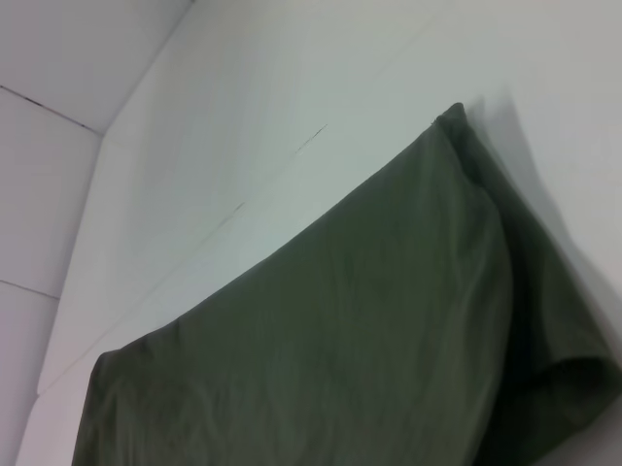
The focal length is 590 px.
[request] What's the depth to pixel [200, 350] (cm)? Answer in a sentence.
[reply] The range from the camera to pixel [200, 350] is 49.0 cm.
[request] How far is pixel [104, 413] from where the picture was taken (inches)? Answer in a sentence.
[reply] From the lens, pixel [104, 413] is about 23.1 in away.
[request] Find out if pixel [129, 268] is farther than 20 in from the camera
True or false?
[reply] True
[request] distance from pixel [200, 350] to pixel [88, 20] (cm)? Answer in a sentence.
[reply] The actual distance between pixel [200, 350] and pixel [88, 20] is close to 78.0 cm.
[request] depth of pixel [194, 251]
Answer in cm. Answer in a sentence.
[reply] The range from the camera to pixel [194, 251] is 60.0 cm.
